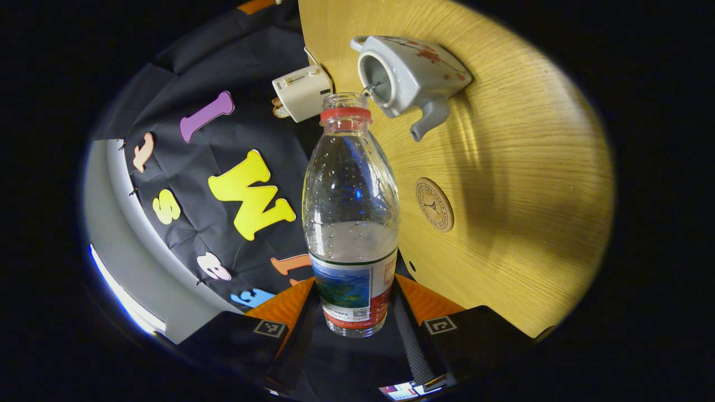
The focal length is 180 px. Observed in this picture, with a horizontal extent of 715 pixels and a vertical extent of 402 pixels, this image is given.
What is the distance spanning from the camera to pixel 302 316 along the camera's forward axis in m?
0.08

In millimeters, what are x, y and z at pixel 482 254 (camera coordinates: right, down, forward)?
(181, 84, 198)

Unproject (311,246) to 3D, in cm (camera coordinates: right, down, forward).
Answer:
(-2.6, 2.8, 9.7)

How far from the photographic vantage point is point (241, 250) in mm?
673

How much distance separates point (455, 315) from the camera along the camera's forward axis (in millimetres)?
62

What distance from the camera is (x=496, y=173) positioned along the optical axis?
0.13 metres

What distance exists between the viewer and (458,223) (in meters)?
0.23

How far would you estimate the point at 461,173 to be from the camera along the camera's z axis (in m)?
0.18

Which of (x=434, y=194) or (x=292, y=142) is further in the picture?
(x=292, y=142)

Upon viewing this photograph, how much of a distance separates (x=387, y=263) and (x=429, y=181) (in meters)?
0.21

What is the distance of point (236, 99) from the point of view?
18.83 inches

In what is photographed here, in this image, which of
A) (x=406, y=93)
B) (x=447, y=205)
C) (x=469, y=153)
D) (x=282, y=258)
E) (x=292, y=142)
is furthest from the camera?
(x=282, y=258)

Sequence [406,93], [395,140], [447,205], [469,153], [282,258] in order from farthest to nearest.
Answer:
[282,258] > [395,140] > [447,205] > [469,153] > [406,93]

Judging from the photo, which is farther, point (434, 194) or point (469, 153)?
point (434, 194)

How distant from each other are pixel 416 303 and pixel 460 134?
179 mm

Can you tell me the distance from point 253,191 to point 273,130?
0.894ft

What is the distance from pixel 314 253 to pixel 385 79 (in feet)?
0.51

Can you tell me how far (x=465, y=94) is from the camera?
0.10 metres

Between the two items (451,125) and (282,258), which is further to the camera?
(282,258)

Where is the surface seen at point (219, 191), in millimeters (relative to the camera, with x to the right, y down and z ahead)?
(-573, -58, 576)

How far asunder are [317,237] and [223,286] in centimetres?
117.0

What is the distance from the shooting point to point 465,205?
0.20 meters

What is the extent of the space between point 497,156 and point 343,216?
0.15 metres
